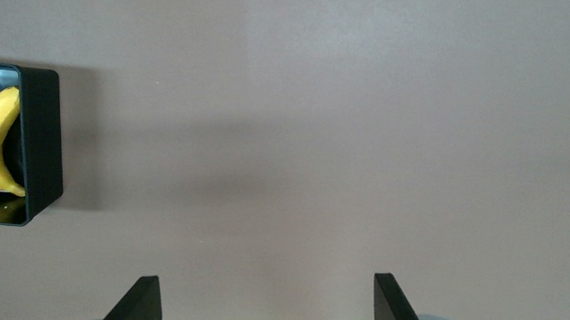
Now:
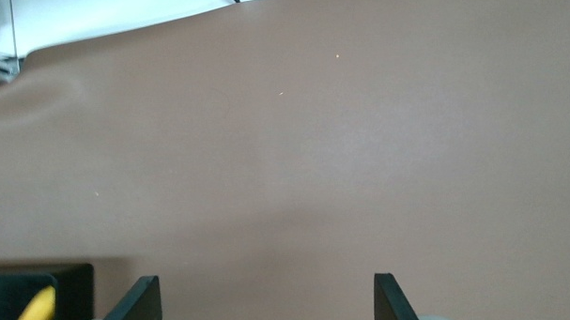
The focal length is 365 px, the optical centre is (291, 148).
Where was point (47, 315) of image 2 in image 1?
[10, 114]
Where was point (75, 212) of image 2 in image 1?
[35, 12]
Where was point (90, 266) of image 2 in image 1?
[55, 73]
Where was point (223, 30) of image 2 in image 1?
out of view
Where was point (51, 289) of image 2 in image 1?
[12, 89]
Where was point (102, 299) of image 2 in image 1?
[68, 108]
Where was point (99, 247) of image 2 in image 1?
[63, 54]
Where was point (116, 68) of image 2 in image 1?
out of view
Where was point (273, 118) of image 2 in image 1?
out of view
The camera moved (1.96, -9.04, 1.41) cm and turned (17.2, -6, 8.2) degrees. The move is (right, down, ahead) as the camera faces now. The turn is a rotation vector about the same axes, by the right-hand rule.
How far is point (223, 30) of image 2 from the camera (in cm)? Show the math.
Match in image 1: out of view, so can't triangulate
Depth by eye ≈ 63.1 cm
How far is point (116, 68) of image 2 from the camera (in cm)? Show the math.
Match in image 1: out of view, so can't triangulate
Depth by eye ≈ 64.8 cm
